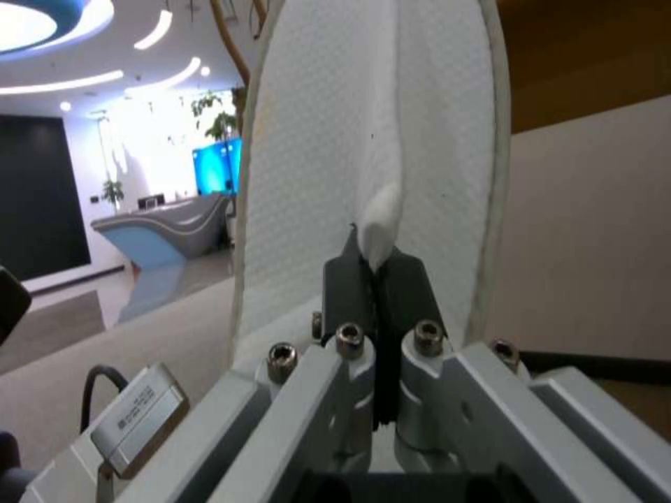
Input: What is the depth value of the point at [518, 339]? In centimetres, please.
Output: Roughly 106.0 centimetres.
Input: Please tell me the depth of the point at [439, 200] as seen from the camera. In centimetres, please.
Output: The camera is 14.5 centimetres from the point at [439, 200].
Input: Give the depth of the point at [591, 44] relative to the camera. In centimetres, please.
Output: The camera is 65.6 centimetres from the point at [591, 44].
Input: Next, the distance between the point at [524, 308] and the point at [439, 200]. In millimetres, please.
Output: 1071 millimetres or so.
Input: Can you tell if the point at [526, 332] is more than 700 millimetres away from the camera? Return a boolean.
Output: True
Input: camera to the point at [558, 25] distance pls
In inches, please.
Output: It's about 26.5 inches away.
